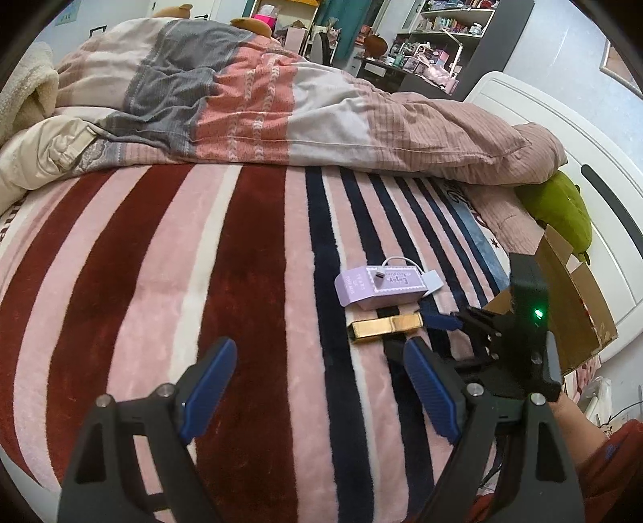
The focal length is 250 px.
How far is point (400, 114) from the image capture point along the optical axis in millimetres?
394

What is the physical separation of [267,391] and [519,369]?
0.200m

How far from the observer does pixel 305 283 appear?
25.3cm

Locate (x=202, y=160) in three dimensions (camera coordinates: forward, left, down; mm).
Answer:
(330, 186, -177)

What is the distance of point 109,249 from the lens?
0.190 meters

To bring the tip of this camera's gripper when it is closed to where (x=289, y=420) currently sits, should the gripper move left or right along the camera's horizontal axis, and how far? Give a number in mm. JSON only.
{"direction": "left", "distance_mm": 23}

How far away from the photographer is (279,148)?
363 mm

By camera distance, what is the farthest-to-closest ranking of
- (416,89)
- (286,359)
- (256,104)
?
(416,89), (256,104), (286,359)

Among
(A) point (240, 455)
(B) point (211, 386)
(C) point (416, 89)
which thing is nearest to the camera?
(B) point (211, 386)

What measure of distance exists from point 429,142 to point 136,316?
1.793 ft

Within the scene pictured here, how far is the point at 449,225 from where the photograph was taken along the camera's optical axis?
0.454 m

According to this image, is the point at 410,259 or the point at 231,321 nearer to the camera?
the point at 231,321

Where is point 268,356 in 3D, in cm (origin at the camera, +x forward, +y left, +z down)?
(19.2, 4.3, 6.9)

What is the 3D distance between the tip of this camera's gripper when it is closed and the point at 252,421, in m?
0.094

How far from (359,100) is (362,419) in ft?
1.658

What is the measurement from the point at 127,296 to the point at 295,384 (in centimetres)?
17.1

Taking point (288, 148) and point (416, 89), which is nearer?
point (288, 148)

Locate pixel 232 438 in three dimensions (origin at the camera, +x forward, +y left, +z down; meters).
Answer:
(0.141, 0.064, 0.121)

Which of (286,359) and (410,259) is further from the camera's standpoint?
(410,259)

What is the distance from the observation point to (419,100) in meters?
0.462

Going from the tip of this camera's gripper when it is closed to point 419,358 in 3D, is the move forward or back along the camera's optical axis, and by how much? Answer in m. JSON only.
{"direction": "back", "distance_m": 0.034}

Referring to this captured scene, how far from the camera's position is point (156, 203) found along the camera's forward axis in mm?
250

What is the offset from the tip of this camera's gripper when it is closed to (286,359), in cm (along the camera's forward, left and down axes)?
(6.5, 2.8, 3.8)

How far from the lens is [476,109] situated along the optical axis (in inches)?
16.98

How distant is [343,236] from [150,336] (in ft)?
0.826

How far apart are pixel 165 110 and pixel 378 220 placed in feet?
1.312

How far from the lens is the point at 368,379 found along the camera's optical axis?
20.8cm
